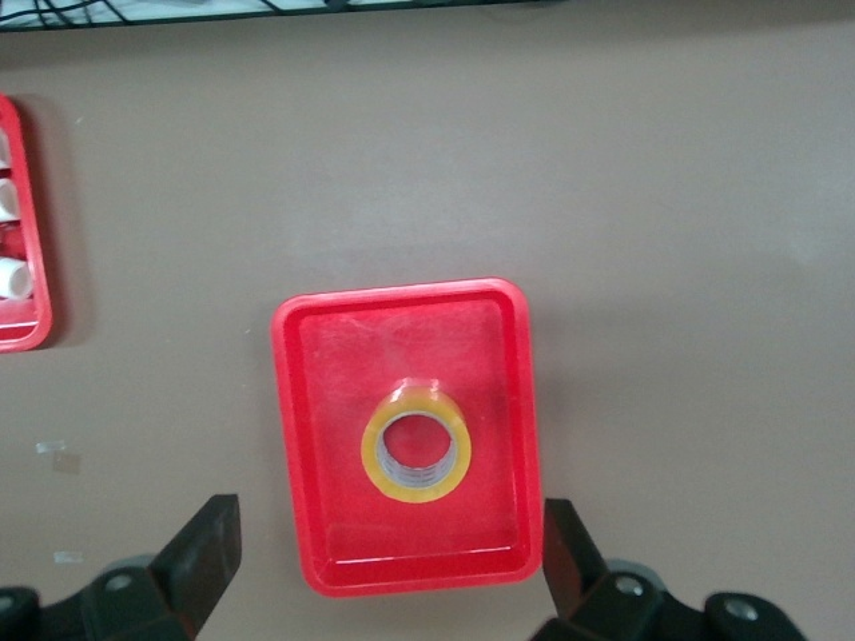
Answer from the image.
Input: Is the tape at <405, 484> positioned less than 0.17 metres from the arm's fingertips? Write 1 for yes and 0 for no.
Output: 0
Input: Along the approach vector, what's the offset from the TCP to the red tray at <349, 347>?
Output: about 0.398 metres
Input: Q: lateral offset of the red tray at <349, 347> from the end effector's fingertips.
Output: left: 0.073 metres
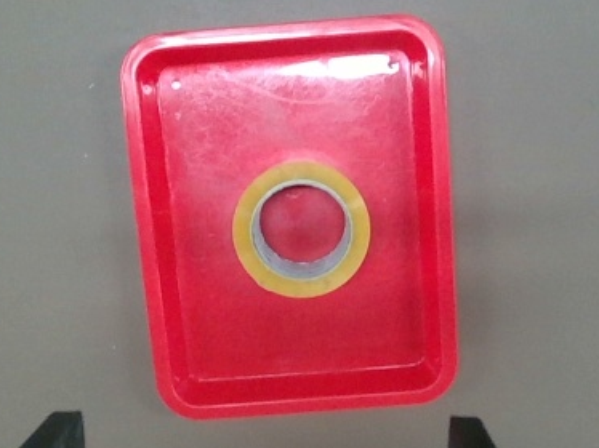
Input: Is the red tray at <289, 143> positioned less than 0.2 metres from the arm's fingertips? Write 1 for yes and 0 for no.
Output: 0
Input: Along the approach vector, what's the offset from the TCP to the tape at <293, 279>?
Output: about 0.339 metres
